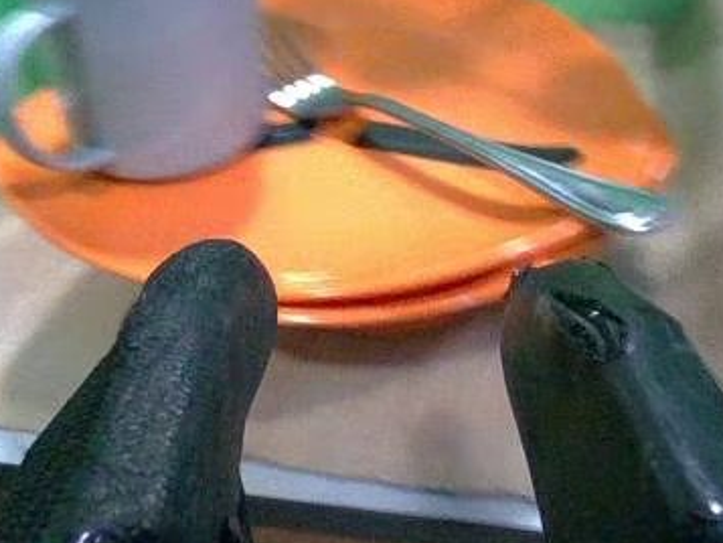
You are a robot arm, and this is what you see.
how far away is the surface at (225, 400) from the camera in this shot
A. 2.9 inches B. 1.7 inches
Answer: A
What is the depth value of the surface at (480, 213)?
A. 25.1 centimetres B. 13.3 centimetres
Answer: A
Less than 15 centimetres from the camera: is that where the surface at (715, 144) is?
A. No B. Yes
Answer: A
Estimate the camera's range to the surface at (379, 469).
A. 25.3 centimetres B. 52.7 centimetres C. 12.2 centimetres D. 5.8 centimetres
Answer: A
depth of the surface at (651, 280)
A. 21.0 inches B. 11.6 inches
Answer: B
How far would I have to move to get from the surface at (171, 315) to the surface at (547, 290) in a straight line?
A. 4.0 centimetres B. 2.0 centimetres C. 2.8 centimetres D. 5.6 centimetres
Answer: A
